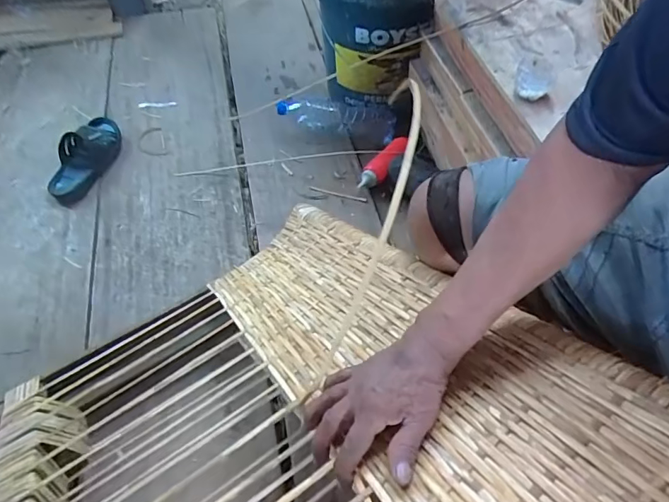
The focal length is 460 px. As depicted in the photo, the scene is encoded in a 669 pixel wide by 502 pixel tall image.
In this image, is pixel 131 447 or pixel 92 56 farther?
pixel 92 56

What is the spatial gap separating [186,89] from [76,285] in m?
0.61

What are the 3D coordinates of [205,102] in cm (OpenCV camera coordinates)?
(-33.8, -38.8, 121.0)

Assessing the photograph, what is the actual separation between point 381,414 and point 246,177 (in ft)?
2.54

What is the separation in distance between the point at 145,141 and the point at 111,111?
162mm

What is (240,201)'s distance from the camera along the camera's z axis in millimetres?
1021

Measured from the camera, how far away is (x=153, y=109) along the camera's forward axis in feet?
3.90

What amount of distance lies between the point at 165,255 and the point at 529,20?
80.7 cm

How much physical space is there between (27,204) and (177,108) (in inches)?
16.31

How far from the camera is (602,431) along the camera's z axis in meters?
0.34

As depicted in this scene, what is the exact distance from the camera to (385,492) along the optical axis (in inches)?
14.65

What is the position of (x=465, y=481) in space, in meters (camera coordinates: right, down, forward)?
(0.101, 0.178, 0.356)

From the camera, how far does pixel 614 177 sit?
34.1cm

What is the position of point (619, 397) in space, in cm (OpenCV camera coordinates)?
(21.5, 11.1, 34.9)

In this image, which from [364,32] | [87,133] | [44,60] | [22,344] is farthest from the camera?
[44,60]

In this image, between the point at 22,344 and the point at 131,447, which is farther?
the point at 22,344

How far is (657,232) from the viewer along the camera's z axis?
41.0 cm

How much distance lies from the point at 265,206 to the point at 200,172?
0.19 metres

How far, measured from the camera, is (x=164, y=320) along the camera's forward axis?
73.7cm

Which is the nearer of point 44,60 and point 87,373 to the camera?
point 87,373

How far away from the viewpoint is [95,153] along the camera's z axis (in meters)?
1.07

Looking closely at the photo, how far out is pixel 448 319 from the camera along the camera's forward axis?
15.65 inches

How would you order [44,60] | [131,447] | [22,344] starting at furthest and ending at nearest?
[44,60], [22,344], [131,447]
